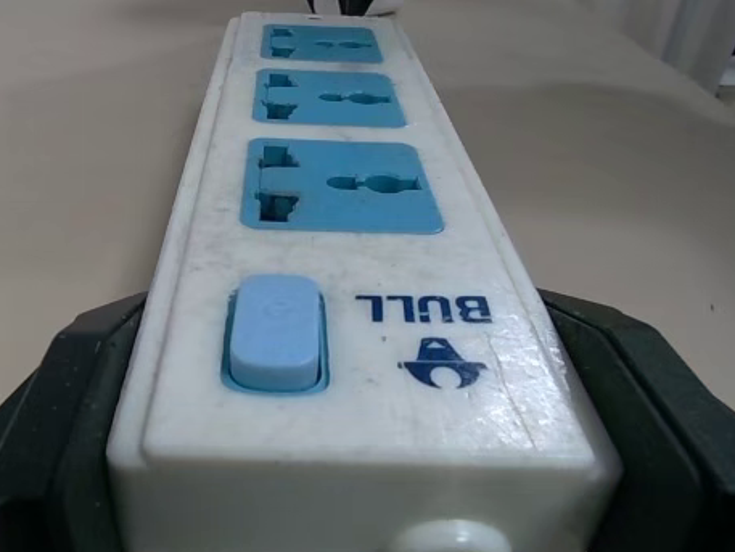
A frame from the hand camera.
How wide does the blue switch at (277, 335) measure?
Roughly 1.1 cm
